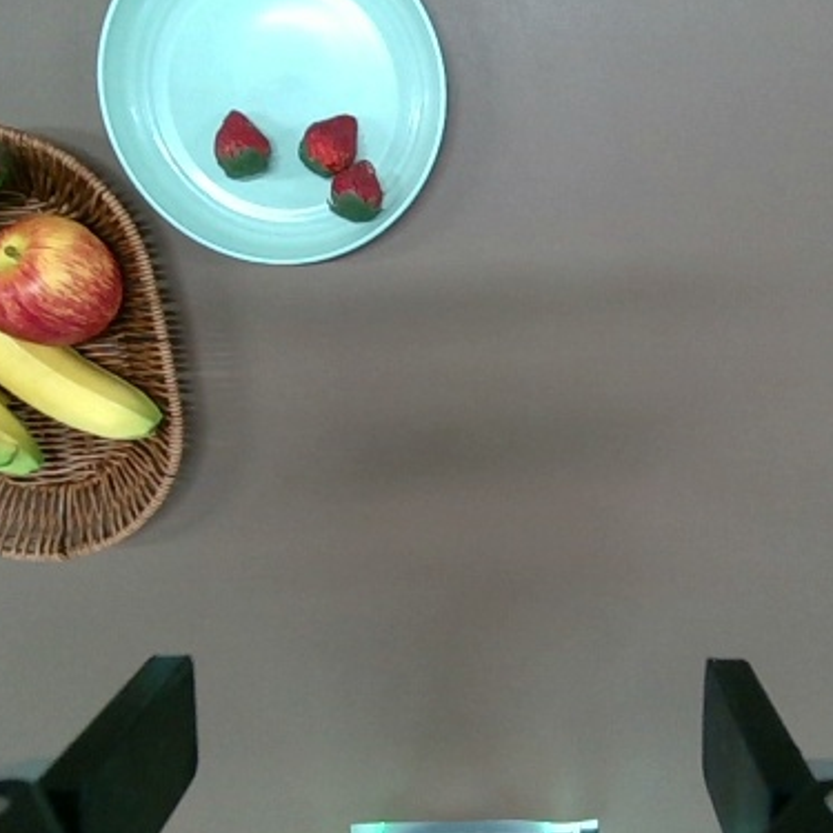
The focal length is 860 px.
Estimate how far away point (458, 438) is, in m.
0.577
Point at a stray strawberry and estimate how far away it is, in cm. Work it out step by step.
Position in the image: (241, 147)
Edge pixels: (221, 130), (260, 169)
Apparent size = √((260 − 221)² + (169 − 130)²) = 55 px
True size ≈ 3.0 cm
Distance = focal length × true size / apparent size = 860 × 3.0 / 55 = 46.9 cm
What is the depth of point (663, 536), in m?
0.599
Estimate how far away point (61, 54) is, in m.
0.505
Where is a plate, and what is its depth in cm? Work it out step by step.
Position in the image: (261, 9)
Edge pixels: (98, 85), (445, 85)
Apparent size = 445 − 98 = 347 px
True size ≈ 19.8 cm
Distance = focal length × true size / apparent size = 860 × 19.8 / 347 = 49.1 cm
